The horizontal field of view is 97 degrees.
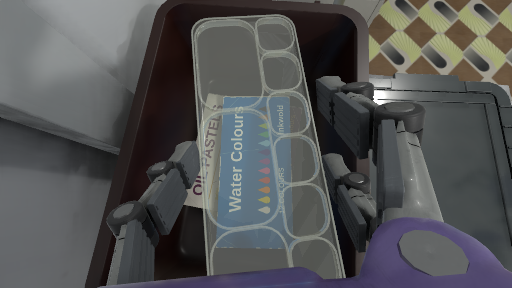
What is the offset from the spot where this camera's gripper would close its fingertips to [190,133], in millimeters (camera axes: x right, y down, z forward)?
(-88, -20, 156)

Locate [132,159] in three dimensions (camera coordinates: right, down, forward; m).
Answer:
(-0.106, 0.013, 0.197)

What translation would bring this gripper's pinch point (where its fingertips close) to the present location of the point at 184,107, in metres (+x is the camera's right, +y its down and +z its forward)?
(-0.089, -0.051, 0.135)

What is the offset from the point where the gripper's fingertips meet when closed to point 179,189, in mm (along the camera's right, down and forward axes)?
(-44, 19, -19)

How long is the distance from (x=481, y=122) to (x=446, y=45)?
4.507 ft

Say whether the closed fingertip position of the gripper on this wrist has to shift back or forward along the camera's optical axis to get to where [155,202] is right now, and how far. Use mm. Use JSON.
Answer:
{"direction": "back", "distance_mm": 43}

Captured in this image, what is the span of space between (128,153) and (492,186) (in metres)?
0.421

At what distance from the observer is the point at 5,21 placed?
0.118 metres

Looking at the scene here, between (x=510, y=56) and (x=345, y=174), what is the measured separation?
1.849m

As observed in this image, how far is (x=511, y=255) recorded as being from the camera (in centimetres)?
27.0

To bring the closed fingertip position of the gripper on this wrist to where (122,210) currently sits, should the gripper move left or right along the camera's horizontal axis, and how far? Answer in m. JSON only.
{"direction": "left", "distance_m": 0.059}

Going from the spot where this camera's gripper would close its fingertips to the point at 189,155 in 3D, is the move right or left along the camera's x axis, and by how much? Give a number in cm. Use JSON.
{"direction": "left", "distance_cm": 4.4}

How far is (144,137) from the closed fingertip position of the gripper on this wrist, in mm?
123

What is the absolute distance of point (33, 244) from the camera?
0.593 ft

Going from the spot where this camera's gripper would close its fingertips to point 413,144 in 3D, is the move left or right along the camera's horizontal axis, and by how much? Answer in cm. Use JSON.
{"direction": "right", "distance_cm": 4.4}

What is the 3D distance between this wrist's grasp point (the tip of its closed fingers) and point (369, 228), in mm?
73

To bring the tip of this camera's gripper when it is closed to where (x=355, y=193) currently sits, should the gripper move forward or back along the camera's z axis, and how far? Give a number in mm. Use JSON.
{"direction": "back", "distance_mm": 25}

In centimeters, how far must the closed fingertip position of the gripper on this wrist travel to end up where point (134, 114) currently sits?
12.8

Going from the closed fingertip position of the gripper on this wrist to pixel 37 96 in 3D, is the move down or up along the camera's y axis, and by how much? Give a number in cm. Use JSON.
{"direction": "up", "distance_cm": 3.5}

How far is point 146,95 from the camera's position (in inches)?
8.25
